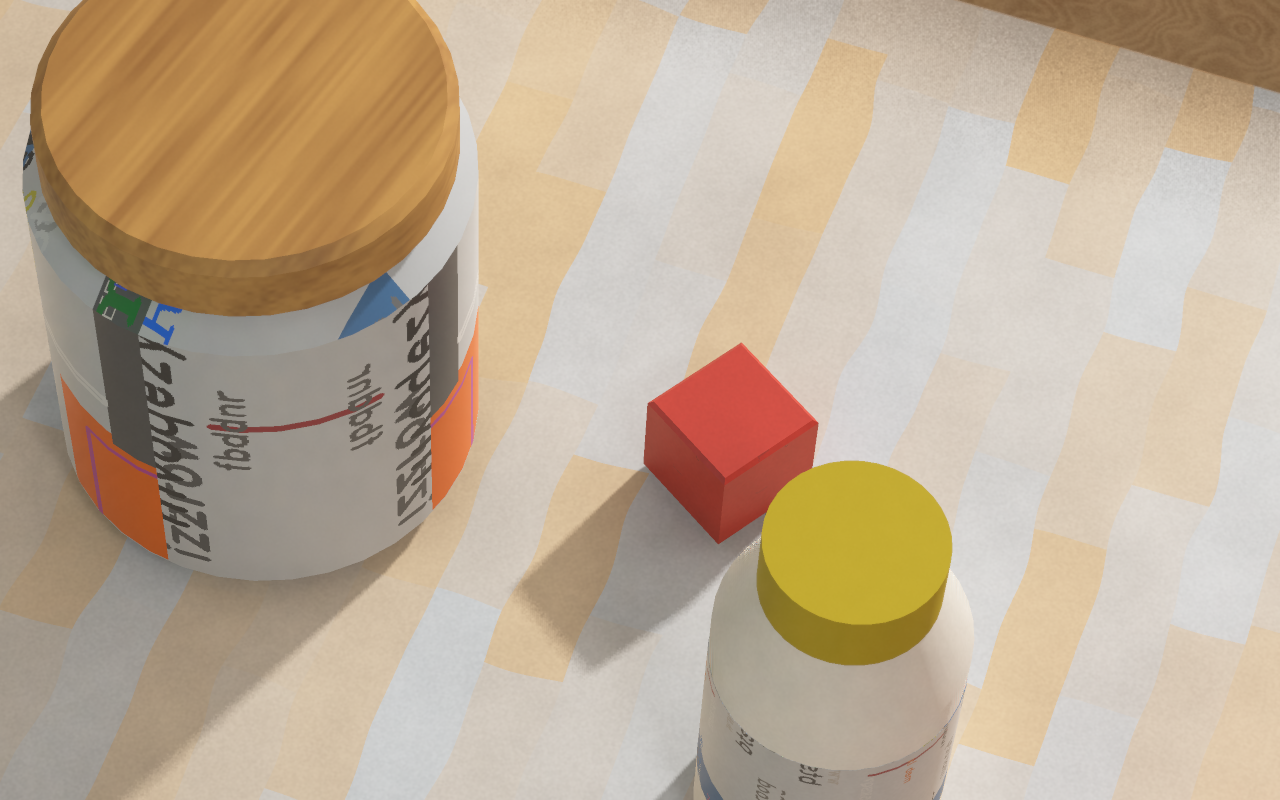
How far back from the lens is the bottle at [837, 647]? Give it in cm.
58.6 cm.

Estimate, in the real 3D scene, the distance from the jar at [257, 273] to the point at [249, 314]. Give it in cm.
1.1 cm.

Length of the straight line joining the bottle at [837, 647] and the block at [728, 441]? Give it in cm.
9.6 cm.

